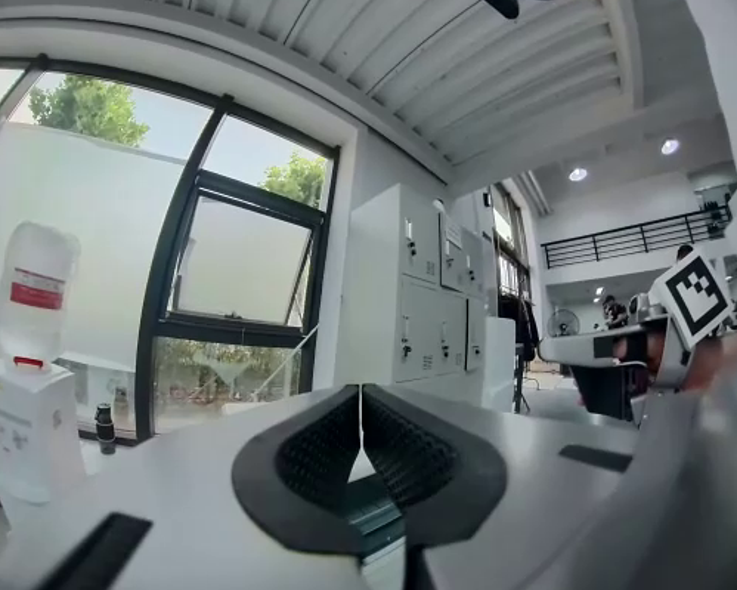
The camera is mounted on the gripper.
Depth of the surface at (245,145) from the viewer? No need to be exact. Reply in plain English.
That's 4 feet.
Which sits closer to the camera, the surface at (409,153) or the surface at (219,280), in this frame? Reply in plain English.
The surface at (219,280), it seems.
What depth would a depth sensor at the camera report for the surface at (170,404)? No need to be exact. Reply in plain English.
The depth is 3 feet.
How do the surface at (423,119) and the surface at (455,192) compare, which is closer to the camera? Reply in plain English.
The surface at (423,119) is nearer.
